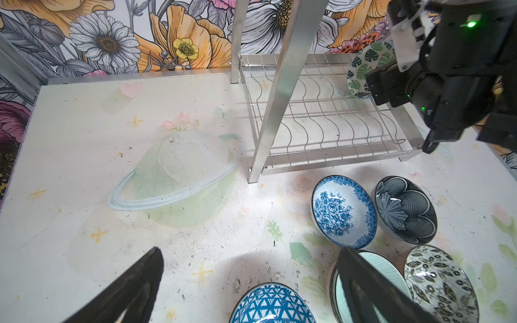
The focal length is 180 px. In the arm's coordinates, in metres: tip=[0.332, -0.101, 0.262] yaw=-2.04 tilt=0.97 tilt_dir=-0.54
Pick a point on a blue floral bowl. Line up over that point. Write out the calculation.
Blue floral bowl: pixel (343, 211)
Going straight down, the gripper lands at: (235, 261)
Gap right in the picture: about 0.213 m
Gap up in the picture: about 0.081 m
Picture right, in the arm's axes = (cos(yaw), sin(yaw)) = (cos(-2.04), sin(-2.04)) = (-0.452, -0.892)
Picture up, in the arm's axes = (-sin(yaw), cos(yaw)) = (0.892, -0.452)
Move = gap right * picture right + gap up * picture up = 0.213 * (-0.452, -0.892) + 0.081 * (0.892, -0.452) = (-0.024, -0.227) m
Goal = tip + move = (0.332, -0.101) + (-0.024, -0.227) = (0.308, -0.328) m
Length of the move = sqrt((-0.024)^2 + (-0.227)^2) = 0.228 m
Lined up before the move (within 0.02 m)? 0.228 >= 0.02, so no
